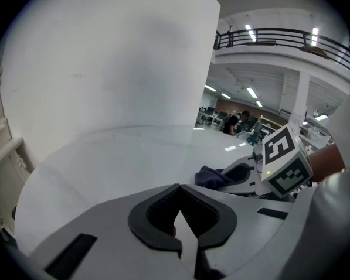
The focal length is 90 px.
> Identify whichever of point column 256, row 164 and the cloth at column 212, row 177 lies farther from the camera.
the cloth at column 212, row 177
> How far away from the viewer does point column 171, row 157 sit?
roughly 30.3 cm
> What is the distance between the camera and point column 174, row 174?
roughly 23.4 cm
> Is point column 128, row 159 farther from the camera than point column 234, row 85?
nope
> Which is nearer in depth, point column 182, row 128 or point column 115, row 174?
point column 115, row 174
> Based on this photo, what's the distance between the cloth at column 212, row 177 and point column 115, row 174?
roughly 23.2 cm
